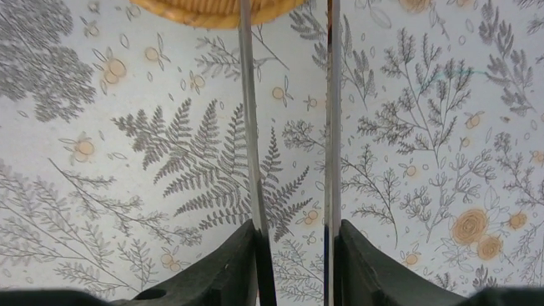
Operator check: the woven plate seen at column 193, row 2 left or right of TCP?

left

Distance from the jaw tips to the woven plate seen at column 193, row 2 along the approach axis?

13.8 cm

